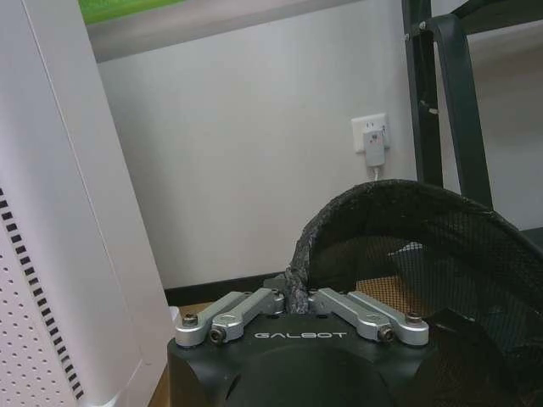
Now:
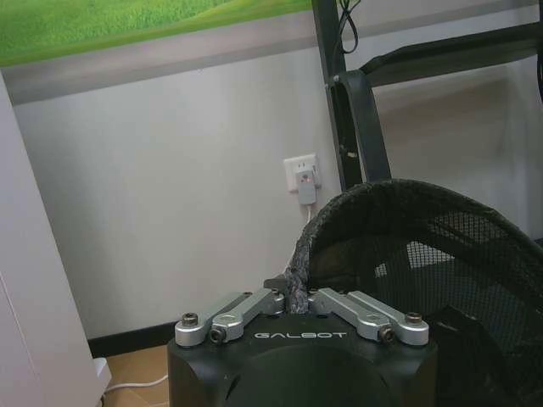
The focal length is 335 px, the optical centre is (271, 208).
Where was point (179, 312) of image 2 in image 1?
[242, 269]
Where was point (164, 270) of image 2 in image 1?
[228, 227]
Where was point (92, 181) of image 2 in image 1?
[162, 139]
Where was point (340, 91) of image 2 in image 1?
[426, 40]
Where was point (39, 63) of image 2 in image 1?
[113, 21]
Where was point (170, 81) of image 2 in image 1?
[239, 36]
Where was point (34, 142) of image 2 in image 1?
[109, 101]
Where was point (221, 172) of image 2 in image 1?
[287, 131]
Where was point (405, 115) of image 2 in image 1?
[492, 69]
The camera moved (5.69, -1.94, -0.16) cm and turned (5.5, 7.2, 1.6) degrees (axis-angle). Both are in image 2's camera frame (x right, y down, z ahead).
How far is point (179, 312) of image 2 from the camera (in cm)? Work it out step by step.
Same point in image 1: (242, 269)
Lens distortion: small
With the camera's turn undone = (242, 269) rotated by (-5.5, -7.2, -1.6) degrees = (200, 306)
Parallax in x = 200 - 179 = 21 px
Pixels from centre = 200 - 271 = -71 px
Depth = (focal length * move right - pixels from centre * move ahead) / parallax = (335 * 5.69 - (-71) * (-0.16)) / 21 = (1906.15 - 11.36) / 21 = 1894.79 / 21 = 90.2 cm
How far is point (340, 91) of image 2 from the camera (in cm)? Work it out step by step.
Same point in image 1: (426, 40)
Lens distortion: small
With the camera's turn undone = (426, 40) rotated by (-5.5, -7.2, -1.6) degrees = (368, 82)
Parallax in x = 368 - 340 = 28 px
Pixels from centre = 368 - 271 = 97 px
Depth = (focal length * move right - pixels from centre * move ahead) / parallax = (335 * 5.69 - 97 * (-0.16)) / 28 = (1906.15 - (-15.52)) / 28 = 1921.67 / 28 = 68.6 cm
